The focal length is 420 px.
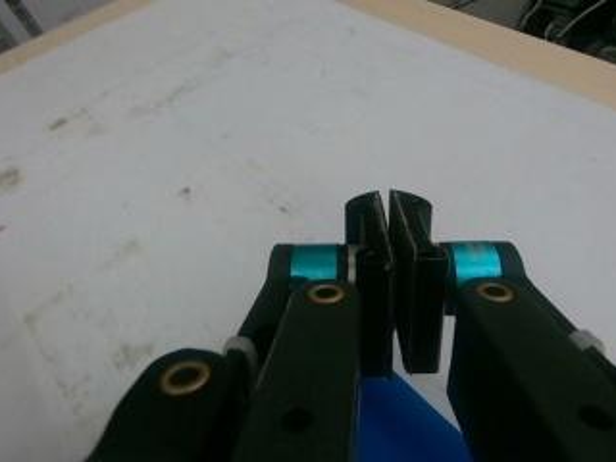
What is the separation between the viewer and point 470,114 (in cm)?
29.3

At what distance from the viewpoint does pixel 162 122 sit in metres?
0.354

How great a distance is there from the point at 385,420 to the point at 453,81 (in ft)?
0.837

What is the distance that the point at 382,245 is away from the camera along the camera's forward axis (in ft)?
0.292

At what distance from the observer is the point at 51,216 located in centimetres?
31.0

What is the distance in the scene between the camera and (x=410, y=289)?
8.4 cm

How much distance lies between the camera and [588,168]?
0.803 feet

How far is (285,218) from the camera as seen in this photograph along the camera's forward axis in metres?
0.267

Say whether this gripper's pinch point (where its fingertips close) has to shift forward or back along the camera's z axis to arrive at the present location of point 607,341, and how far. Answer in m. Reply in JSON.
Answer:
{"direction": "forward", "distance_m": 0.073}

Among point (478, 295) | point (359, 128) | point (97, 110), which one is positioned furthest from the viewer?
point (97, 110)

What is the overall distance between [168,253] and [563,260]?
23.0 cm

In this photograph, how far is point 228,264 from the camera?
0.834 ft

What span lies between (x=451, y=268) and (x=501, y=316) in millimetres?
21

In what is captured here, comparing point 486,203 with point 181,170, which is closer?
point 486,203

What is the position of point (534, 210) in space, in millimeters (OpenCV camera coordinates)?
(133, -12, 234)

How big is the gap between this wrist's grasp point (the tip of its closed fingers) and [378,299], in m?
0.029

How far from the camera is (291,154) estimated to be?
11.87 inches

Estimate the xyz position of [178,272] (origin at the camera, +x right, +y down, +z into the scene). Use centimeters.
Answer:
(-7.7, 2.5, 25.8)

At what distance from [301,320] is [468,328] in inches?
1.11

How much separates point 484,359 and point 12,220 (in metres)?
0.347

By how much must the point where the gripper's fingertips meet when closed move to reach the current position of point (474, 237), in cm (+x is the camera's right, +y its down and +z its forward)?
(7.7, -0.3, 12.0)

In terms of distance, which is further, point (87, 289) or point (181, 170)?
point (181, 170)

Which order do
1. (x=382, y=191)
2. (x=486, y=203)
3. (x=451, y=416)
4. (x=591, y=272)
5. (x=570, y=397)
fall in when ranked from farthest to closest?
(x=382, y=191), (x=486, y=203), (x=591, y=272), (x=451, y=416), (x=570, y=397)

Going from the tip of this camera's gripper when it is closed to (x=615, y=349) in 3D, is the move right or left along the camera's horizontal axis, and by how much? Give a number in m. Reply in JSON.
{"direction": "right", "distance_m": 0.124}

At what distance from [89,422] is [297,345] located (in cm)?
20.1

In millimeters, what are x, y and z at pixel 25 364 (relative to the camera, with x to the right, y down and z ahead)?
(-153, 73, 240)
